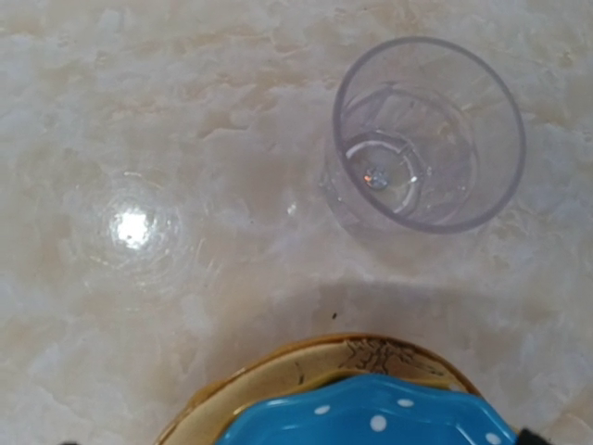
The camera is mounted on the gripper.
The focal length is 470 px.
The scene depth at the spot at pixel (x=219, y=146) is 10.4 inches.
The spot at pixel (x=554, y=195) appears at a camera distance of 11.1 inches.
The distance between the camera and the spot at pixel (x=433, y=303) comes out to 10.3 inches.
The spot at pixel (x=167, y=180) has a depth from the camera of 10.1 inches.
